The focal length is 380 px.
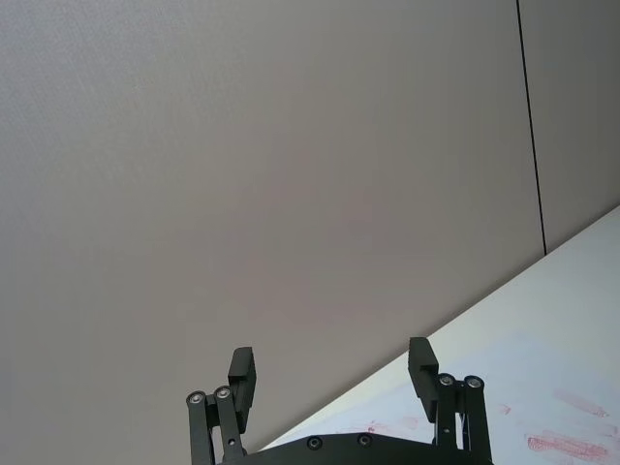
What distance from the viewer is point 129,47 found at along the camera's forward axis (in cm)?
26.6

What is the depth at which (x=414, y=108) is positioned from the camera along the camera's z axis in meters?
0.411

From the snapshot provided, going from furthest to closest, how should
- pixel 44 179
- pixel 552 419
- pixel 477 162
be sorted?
pixel 477 162
pixel 552 419
pixel 44 179

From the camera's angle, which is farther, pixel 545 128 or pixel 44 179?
pixel 545 128

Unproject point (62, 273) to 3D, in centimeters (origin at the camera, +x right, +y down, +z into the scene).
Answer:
(-17.6, 2.8, 27.0)

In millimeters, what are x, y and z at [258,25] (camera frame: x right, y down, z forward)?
(-41, -169, 307)

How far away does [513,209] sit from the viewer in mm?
547

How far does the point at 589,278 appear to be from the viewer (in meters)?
0.424

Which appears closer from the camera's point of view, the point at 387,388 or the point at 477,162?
the point at 387,388

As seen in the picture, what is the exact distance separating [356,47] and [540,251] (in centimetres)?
44.6

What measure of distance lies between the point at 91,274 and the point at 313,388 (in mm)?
246

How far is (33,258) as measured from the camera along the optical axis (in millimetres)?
260

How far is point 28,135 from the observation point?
0.808ft

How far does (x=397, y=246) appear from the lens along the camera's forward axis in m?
0.435

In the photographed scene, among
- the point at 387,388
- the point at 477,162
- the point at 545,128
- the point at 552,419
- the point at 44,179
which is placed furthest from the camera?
the point at 545,128

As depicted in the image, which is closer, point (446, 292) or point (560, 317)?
point (560, 317)

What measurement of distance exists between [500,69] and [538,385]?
373 mm

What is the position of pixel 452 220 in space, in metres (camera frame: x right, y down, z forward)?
(0.181, -0.017, 0.478)

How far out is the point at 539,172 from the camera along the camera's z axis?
0.557m

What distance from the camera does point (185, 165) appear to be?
299 millimetres

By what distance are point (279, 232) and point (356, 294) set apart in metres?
0.121

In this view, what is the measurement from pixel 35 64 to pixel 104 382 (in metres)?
0.233
